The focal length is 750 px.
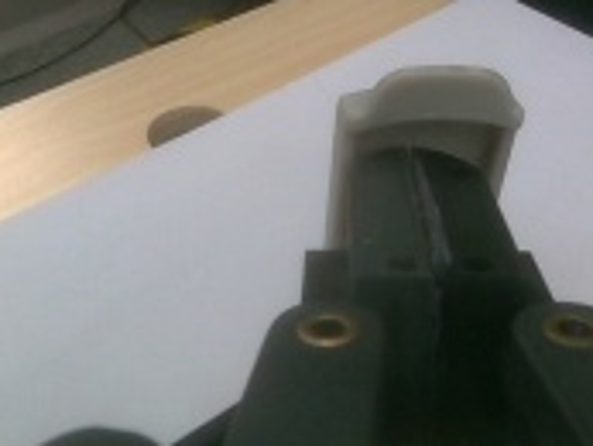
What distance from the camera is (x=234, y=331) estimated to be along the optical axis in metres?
0.299

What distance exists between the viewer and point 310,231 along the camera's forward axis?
33.9cm

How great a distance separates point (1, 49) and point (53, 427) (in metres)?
1.487

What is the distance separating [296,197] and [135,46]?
1359mm

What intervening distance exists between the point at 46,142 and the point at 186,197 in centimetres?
10.4

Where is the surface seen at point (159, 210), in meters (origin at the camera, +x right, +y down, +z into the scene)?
(-0.062, -0.006, 0.344)

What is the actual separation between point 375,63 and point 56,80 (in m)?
1.220

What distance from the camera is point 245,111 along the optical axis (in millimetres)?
400

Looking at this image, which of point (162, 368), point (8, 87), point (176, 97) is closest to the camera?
point (162, 368)

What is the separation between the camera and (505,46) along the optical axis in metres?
0.461

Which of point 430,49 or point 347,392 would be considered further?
point 430,49

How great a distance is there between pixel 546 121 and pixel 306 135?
136mm

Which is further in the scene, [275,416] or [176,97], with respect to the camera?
[176,97]

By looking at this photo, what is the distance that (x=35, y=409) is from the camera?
271 millimetres

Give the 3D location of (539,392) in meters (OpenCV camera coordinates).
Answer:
(0.022, 0.015, 0.066)

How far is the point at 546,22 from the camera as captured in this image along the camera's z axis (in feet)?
1.593

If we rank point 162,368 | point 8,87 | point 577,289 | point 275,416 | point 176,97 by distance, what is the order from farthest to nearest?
point 8,87 → point 176,97 → point 577,289 → point 162,368 → point 275,416

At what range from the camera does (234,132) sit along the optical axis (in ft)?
1.268

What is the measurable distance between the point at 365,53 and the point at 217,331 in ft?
0.720

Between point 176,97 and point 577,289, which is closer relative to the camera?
point 577,289

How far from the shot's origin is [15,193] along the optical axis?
378 millimetres

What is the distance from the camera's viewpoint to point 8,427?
0.267 m

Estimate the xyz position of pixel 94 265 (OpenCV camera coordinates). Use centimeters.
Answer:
(-8.4, 1.7, 31.9)
